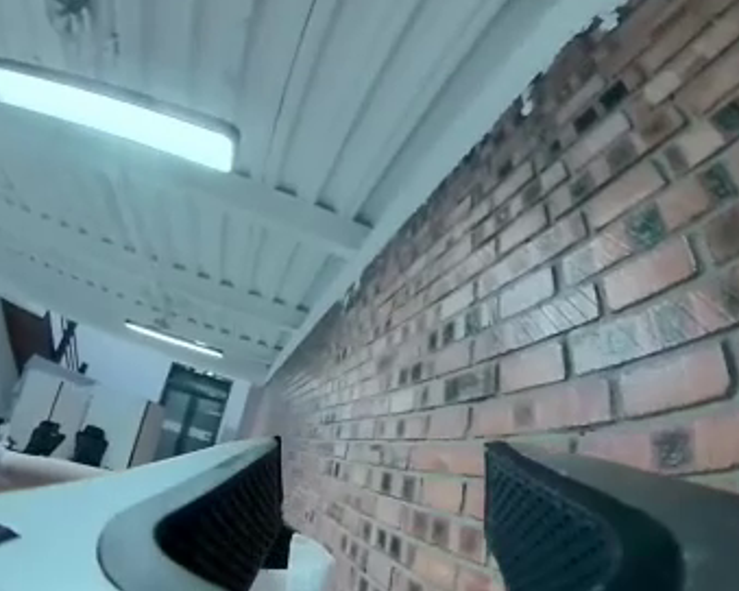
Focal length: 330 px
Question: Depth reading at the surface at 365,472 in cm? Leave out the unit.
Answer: 78.7

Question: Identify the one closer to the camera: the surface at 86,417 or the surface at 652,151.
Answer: surface at 652,151

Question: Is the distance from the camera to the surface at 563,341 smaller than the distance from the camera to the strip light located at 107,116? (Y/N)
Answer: Y

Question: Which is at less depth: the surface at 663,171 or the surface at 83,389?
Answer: surface at 663,171

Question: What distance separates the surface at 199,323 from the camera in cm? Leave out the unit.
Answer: 400.4

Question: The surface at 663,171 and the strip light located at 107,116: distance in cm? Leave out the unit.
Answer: 146.8

